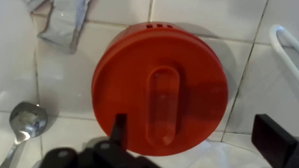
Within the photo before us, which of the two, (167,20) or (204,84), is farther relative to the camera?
(167,20)

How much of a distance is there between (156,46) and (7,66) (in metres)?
0.123

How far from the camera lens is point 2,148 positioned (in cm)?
28.9

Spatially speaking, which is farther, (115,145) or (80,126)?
(80,126)

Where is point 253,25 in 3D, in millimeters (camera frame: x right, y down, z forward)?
(104, -58, 240)

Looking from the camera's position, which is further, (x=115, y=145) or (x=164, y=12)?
(x=164, y=12)

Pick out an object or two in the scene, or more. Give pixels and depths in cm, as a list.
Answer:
- spoon (28, 119): 24.5 cm

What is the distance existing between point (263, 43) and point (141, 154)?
16.7 cm

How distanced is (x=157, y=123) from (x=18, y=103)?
0.171 meters

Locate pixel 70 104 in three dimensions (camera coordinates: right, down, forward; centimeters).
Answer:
(-9.0, 2.4, 26.8)

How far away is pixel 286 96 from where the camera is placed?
274 millimetres

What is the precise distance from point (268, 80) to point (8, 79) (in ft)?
0.860

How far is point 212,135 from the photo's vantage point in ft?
0.964

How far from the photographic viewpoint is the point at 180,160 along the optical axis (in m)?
0.290

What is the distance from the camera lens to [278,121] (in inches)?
11.35

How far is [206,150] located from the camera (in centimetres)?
28.9

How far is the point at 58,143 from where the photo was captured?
288mm

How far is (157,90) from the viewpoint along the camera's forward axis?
0.607 ft
